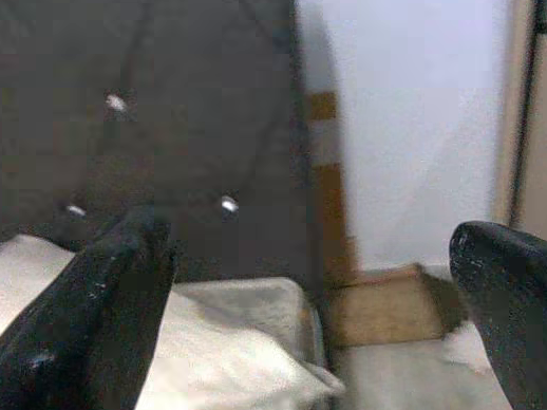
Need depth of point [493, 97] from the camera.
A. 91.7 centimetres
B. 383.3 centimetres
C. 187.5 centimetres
A. 91.7 centimetres
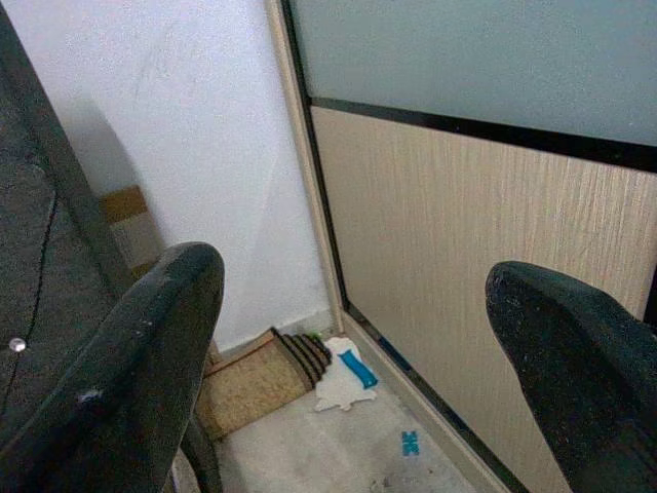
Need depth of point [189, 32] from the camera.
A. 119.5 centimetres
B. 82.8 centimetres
B. 82.8 centimetres
